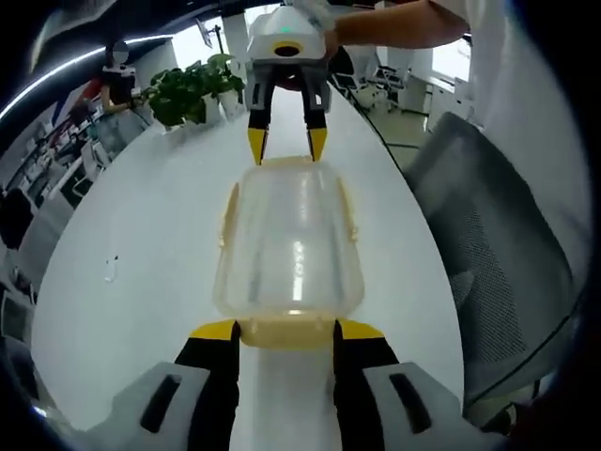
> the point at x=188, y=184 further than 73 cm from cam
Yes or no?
no
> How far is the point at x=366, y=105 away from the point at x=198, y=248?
371.1 cm
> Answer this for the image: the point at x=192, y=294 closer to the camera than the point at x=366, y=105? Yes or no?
yes
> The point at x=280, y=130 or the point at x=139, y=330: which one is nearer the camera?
the point at x=139, y=330
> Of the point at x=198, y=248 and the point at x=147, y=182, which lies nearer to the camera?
the point at x=198, y=248
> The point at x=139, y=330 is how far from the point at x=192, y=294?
12.0 cm
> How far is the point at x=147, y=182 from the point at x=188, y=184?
18.7 cm
